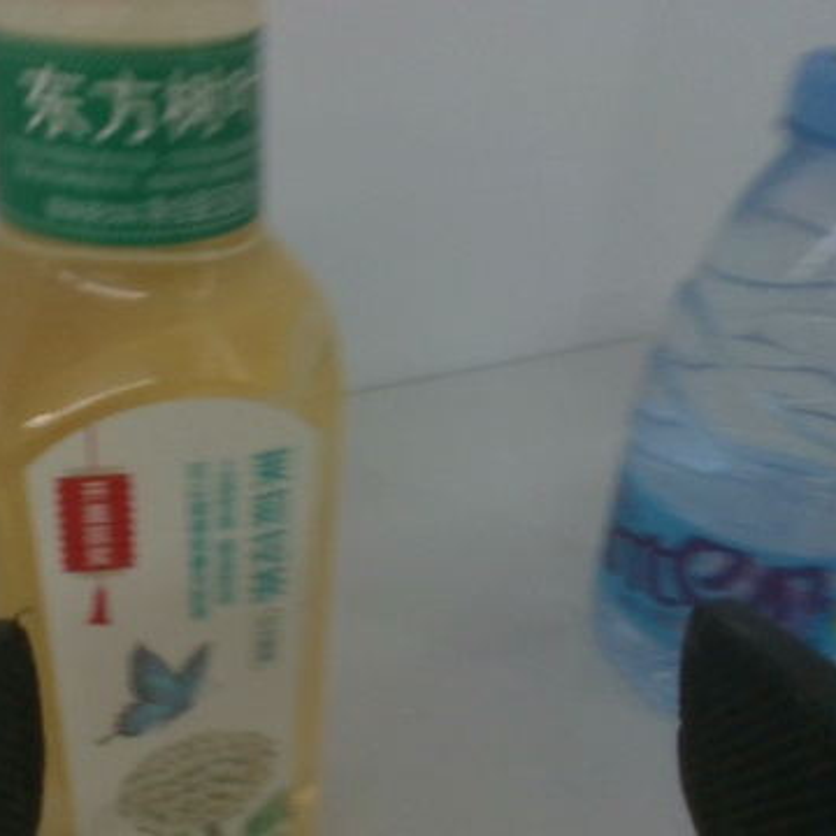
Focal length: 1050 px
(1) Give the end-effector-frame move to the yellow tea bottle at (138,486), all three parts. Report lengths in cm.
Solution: left by 3.2 centimetres, then up by 0.5 centimetres, then forward by 4.5 centimetres
